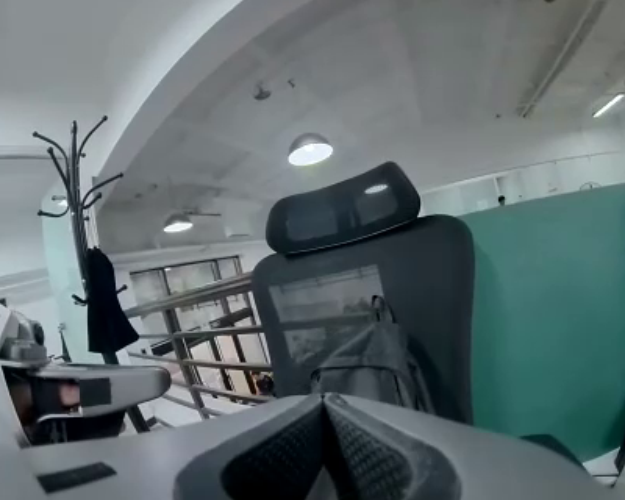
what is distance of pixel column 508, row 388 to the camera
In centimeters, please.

I'd say 35.7 cm.

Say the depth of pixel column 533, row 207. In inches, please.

15.2 in or so.

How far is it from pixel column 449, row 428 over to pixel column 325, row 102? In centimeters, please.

Looks like 392.6 cm.

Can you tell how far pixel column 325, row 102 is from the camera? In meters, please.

It's roughly 3.269 m from the lens.

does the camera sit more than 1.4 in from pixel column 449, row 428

yes

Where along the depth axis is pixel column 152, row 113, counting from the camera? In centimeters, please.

Depth: 128.3 cm.

